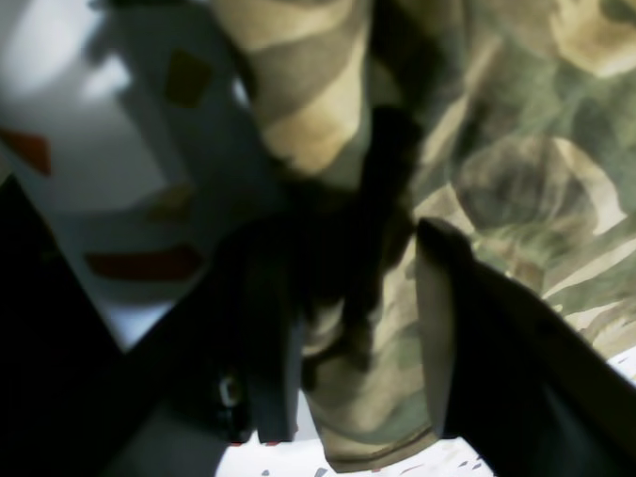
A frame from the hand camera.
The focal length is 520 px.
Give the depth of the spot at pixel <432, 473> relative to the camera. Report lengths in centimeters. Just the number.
26.8

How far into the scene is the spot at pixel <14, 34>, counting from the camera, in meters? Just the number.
0.077

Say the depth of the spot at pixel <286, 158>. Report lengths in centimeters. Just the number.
9.1

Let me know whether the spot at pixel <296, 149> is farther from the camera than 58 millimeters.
Yes.

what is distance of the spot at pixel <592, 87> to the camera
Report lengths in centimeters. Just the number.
10.4

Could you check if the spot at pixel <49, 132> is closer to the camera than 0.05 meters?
No.

